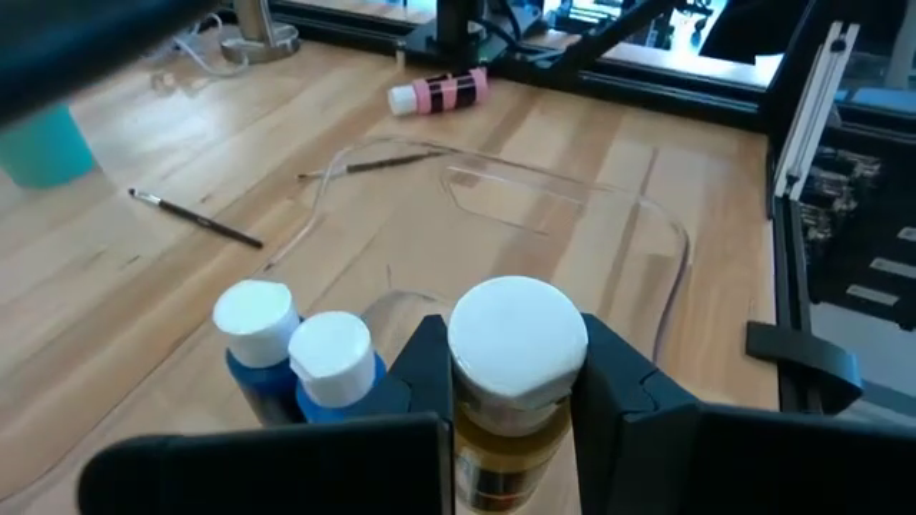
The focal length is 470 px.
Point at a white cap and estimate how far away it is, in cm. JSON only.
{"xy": [332, 355], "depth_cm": 15.2}
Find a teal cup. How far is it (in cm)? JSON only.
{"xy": [46, 156], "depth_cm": 37.0}
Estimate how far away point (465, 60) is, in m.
0.54
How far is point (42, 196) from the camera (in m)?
0.37
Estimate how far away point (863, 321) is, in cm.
55.0
